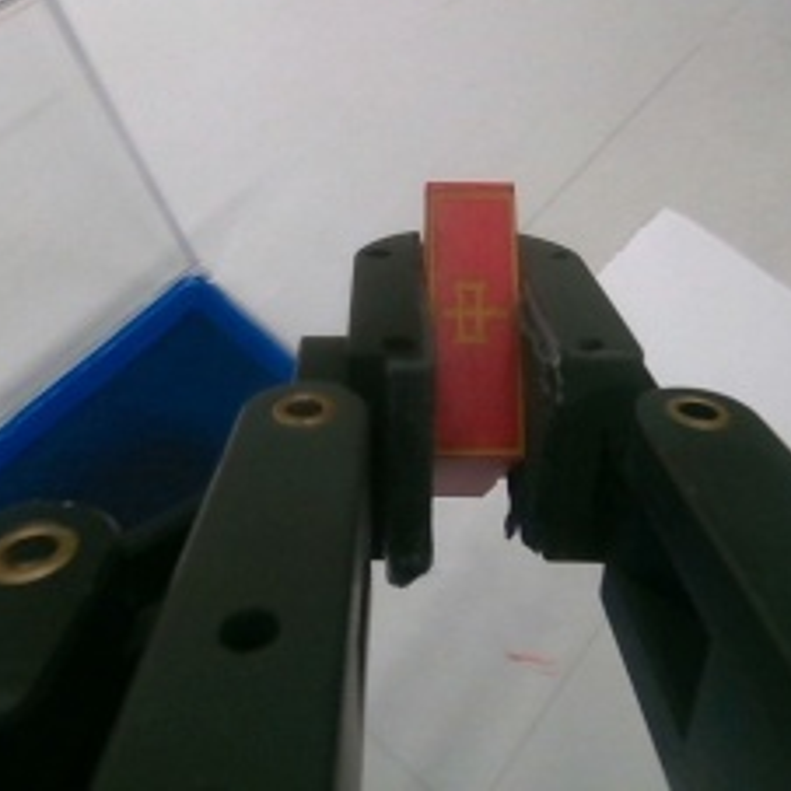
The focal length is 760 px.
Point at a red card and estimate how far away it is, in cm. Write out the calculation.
Location: (470, 208)
Edges: (469, 182), (480, 493)
Span in pixels = √((480 − 469)² + (493 − 182)²) = 311 px
True span ≈ 4.3 cm
Depth = focal length × true span ÷ span in pixels = 760 × 4.3 ÷ 311 = 10.5 cm
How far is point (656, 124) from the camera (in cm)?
28.4
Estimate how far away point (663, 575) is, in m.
0.079
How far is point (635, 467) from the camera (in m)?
0.078
